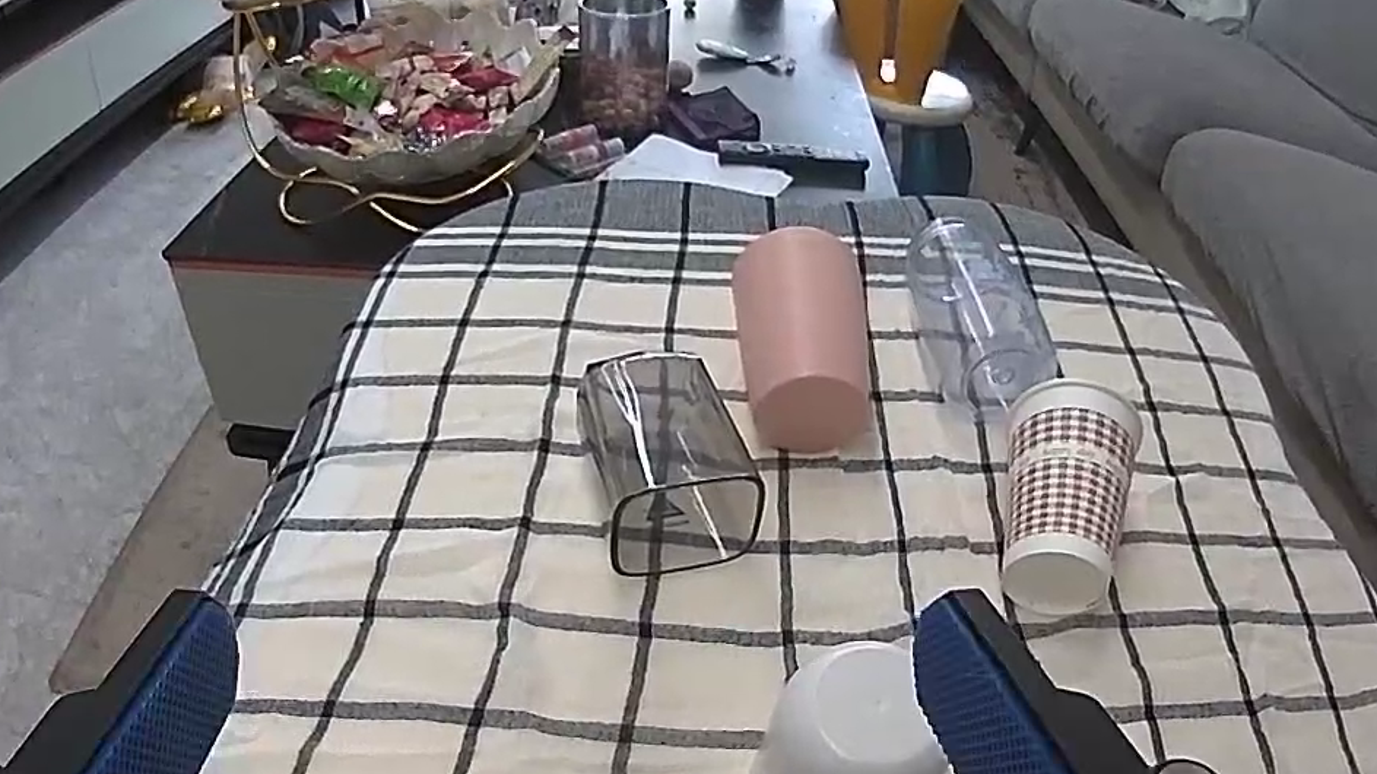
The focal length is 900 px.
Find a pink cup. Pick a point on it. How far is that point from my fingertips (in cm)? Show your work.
Where the fingertips would meet: pixel (573, 587), depth ≈ 13.1 cm
Pink cup: pixel (799, 338), depth ≈ 43.2 cm
Forward = object depth - fingertip depth = 43.2 - 13.1 = 30.1 cm
Right of the fingertips ≈ 11.1 cm
Down from the fingertips ≈ -4.2 cm
Total distance = √(forward² + right² + down²) = √(30.1² + 11.1² + (-4.2)²) = 32.4 cm
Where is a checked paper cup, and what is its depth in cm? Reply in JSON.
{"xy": [1065, 495], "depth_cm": 34.6}
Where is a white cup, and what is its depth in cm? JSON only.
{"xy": [853, 758], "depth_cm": 25.0}
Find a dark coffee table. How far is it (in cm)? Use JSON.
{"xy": [821, 101], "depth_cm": 104.9}
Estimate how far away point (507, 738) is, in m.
0.326
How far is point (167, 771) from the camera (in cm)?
8.2
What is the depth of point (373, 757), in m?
0.319
